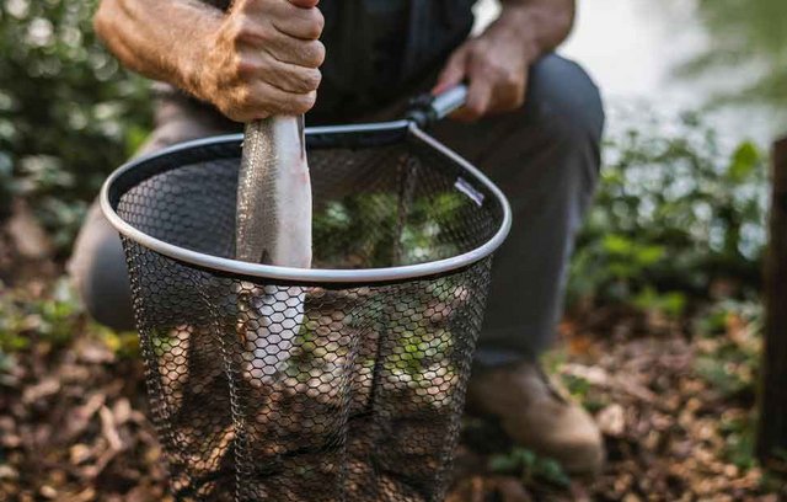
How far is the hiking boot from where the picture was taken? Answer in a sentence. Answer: It's roughly 1.84 m from the lens.
